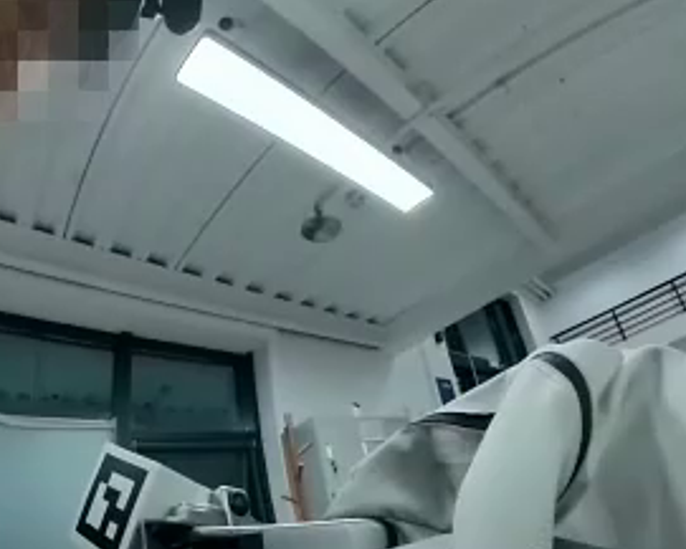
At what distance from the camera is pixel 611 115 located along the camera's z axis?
6.141ft

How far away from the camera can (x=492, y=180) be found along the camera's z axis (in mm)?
2062

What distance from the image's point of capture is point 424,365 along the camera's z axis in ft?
13.645

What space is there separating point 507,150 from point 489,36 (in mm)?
749

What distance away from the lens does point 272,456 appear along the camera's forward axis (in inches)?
105.24

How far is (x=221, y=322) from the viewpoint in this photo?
9.729ft

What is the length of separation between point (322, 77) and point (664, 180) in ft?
7.953

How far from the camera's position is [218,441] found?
2.800 metres

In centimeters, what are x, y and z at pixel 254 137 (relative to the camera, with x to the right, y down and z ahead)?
(-45.5, -66.6, 199.6)

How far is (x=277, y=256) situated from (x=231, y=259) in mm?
302

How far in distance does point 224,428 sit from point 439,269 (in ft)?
6.979

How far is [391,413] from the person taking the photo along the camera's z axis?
3427 mm

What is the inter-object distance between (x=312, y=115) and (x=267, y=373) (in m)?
2.011

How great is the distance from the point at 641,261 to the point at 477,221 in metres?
5.921

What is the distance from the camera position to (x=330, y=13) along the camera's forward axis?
1455mm

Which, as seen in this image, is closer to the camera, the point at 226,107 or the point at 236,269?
the point at 226,107

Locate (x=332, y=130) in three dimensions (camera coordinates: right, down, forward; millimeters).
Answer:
(-61, -579, 1603)

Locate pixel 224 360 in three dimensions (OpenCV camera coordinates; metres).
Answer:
(-1.004, 0.677, 3.291)

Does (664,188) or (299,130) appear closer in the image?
(299,130)

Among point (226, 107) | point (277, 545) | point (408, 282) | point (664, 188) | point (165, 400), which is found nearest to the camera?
point (277, 545)

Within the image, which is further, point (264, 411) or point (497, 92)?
point (264, 411)

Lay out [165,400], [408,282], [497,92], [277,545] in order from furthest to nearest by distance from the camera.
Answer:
[408,282] > [165,400] > [497,92] > [277,545]

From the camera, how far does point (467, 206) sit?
2530 mm
